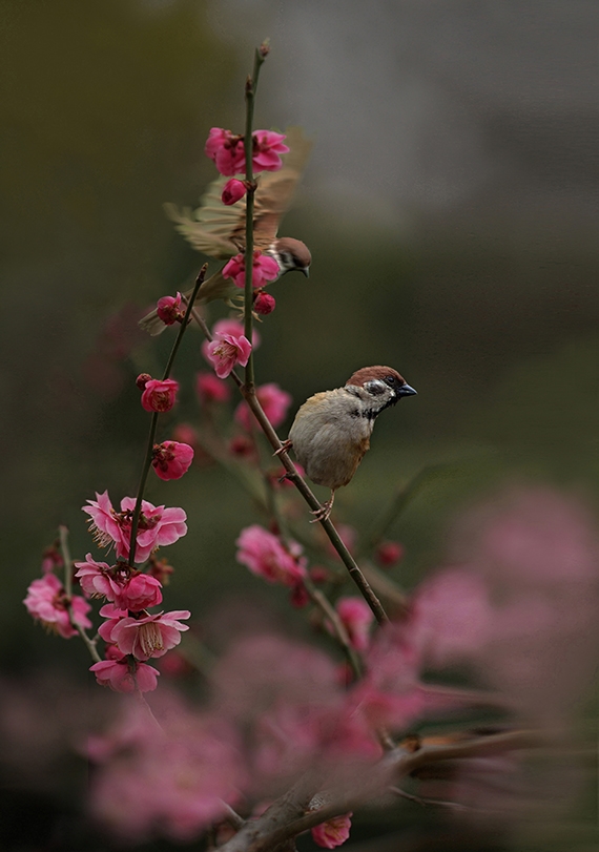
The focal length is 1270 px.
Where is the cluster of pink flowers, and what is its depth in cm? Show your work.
Position in the image: (121, 525)
Edge pixels: (83, 511), (186, 532)
Span in the image = √((186 − 83)² + (532 − 511)²) = 105 px
Actual span ≈ 4.3 cm
Depth = focal length × actual span / span in the image = 1270 × 4.3 / 105 = 52.0 cm
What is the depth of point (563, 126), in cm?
67.0
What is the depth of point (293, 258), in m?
0.581
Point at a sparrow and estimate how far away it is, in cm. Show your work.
Position in the image: (230, 226)
Edge pixels: (144, 329), (310, 142)
Span in the image = √((310 − 144)² + (329 − 142)²) = 250 px
Actual span ≈ 10.9 cm
Depth = focal length × actual span / span in the image = 1270 × 10.9 / 250 = 55.4 cm
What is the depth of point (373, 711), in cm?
51.5
